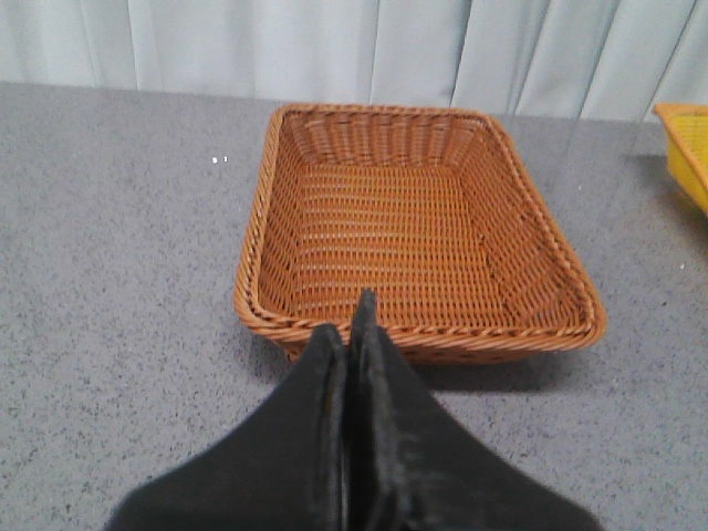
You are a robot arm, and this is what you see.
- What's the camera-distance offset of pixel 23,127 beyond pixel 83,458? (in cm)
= 31.8
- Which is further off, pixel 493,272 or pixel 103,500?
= pixel 493,272
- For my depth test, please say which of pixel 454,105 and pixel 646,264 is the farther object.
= pixel 454,105
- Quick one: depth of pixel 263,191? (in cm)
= 44.7
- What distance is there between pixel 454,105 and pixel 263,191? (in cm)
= 41.3
